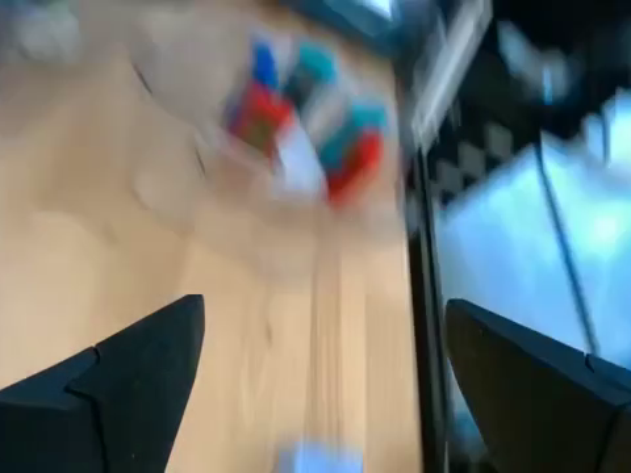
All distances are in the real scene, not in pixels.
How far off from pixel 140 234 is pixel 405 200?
10.08 inches

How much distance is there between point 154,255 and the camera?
0.268 m

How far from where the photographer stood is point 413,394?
324 millimetres

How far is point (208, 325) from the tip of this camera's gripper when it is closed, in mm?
175

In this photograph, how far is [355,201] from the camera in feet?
1.270

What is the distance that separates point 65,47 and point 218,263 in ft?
0.646

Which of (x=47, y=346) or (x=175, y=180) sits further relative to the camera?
(x=175, y=180)

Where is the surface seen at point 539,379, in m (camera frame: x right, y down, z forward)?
(0.038, 0.024, 0.075)

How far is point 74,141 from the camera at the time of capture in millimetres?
274

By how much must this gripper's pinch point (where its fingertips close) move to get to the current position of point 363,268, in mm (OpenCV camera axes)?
(37, 7, 246)

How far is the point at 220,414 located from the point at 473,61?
0.470 m

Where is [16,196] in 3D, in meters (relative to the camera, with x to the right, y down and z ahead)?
(-0.179, -0.024, 0.240)

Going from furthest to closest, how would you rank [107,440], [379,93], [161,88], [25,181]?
[379,93]
[161,88]
[25,181]
[107,440]

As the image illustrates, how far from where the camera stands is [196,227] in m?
0.293

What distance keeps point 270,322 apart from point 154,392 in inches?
8.52

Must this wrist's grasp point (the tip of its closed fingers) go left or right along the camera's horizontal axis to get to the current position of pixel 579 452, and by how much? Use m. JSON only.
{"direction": "right", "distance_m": 0.038}

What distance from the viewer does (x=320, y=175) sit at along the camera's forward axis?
35.2 centimetres

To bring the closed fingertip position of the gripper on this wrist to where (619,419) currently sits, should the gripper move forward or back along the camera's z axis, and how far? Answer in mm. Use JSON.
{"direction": "back", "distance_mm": 50}

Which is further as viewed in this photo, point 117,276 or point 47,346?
point 117,276

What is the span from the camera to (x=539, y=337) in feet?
0.280

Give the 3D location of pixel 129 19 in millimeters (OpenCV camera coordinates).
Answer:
(-158, -185, 349)

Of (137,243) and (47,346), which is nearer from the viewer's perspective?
(47,346)

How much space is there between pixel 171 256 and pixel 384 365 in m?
0.175

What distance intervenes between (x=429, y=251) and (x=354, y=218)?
0.080 meters

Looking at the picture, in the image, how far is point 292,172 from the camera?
33.7cm

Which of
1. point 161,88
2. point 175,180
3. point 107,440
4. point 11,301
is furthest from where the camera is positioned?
point 161,88

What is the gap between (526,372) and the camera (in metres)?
0.078
